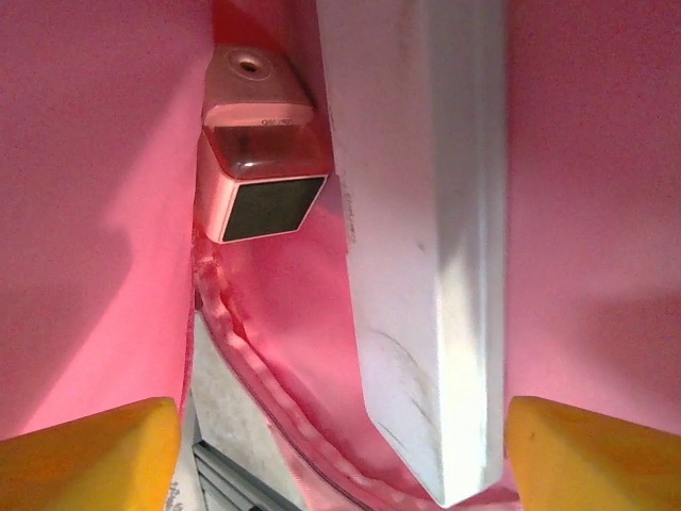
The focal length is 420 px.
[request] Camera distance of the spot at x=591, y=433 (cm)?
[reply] 7.3
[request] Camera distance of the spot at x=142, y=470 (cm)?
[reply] 7.6
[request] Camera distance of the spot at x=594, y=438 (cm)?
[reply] 7.1
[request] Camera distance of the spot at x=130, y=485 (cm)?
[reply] 7.2
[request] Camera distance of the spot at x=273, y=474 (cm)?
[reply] 42.9
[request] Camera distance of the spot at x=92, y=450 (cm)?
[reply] 6.8
